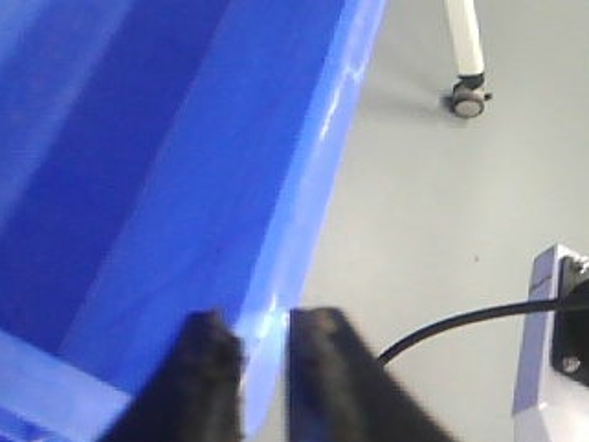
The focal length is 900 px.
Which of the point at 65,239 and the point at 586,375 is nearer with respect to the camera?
the point at 65,239

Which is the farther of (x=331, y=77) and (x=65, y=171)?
(x=65, y=171)

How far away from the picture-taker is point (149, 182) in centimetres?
42.5

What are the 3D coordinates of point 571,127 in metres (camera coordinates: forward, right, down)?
(1.866, 0.568, -0.193)

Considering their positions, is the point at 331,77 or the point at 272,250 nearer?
the point at 272,250

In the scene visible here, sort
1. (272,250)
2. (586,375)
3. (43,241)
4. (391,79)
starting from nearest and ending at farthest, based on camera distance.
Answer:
(272,250) → (43,241) → (586,375) → (391,79)

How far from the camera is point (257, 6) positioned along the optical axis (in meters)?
0.442

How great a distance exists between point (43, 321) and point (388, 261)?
1.155 metres

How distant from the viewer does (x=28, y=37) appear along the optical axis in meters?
0.425

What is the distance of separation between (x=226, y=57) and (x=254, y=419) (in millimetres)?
252

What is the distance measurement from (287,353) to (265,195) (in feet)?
0.521

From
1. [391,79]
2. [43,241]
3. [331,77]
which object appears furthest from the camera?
[391,79]

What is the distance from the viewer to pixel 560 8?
6.654ft

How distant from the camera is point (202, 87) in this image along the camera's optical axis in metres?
0.446

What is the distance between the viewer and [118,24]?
0.457 metres

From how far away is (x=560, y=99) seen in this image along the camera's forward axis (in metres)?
1.888

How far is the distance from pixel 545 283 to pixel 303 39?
28.4cm

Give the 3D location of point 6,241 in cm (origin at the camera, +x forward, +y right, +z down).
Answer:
(37.8, -12.2, 0.8)

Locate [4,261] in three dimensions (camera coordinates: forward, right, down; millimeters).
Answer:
(374, -121, 17)

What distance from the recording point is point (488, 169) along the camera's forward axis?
66.97 inches

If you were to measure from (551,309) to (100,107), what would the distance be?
26.9 centimetres

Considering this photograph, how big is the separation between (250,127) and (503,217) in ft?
4.590

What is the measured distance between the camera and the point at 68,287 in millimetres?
386
